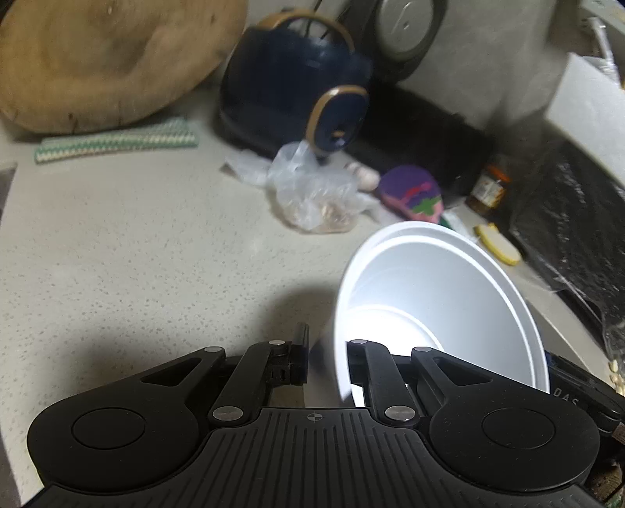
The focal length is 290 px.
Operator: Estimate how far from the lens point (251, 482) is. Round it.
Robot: Estimated at 0.04 meters.
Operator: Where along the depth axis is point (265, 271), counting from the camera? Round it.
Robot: The depth is 0.24 meters.
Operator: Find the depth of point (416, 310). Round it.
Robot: Point (416, 310) sits about 0.19 meters away.
